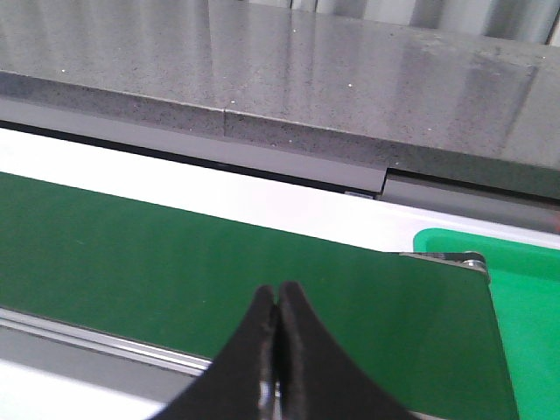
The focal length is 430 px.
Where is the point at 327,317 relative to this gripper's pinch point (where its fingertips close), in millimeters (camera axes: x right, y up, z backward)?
(36, -57, -212)

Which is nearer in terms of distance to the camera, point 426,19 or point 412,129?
point 412,129

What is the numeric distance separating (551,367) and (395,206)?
9.81 inches

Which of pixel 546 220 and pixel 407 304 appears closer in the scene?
pixel 407 304

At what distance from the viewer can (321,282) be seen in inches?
14.06

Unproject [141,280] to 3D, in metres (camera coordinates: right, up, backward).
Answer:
(-0.108, -0.064, -0.343)

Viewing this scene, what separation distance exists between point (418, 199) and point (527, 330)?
0.209 m

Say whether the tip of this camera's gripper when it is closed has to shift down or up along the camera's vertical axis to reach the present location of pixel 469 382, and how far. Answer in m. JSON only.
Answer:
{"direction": "down", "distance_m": 0.091}

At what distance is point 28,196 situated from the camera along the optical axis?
1.365 ft

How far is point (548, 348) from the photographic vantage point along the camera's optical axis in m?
0.405

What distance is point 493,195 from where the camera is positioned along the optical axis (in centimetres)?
55.1

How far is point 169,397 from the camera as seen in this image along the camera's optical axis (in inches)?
13.21

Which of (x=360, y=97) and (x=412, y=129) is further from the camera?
(x=360, y=97)

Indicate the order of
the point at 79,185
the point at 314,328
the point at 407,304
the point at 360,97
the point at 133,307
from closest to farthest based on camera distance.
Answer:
the point at 314,328, the point at 133,307, the point at 407,304, the point at 79,185, the point at 360,97

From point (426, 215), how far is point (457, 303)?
8.88 inches

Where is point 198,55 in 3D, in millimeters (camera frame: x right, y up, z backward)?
(-126, 231, -693)

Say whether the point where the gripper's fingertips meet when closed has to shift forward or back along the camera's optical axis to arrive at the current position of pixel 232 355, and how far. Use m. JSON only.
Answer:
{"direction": "back", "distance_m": 0.036}

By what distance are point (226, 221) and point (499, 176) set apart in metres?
0.336

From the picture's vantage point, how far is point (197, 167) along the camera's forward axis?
0.601 meters

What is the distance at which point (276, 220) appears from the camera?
52.4 centimetres

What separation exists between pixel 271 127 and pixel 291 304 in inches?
18.04

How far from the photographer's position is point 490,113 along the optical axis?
2.019 ft

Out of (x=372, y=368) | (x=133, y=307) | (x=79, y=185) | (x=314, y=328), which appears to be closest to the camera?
(x=314, y=328)

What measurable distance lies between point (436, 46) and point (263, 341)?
90.8cm

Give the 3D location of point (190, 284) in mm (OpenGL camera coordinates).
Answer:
(-69, -68, -344)

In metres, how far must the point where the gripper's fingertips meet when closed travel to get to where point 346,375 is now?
0.045

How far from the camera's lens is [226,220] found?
0.410 meters
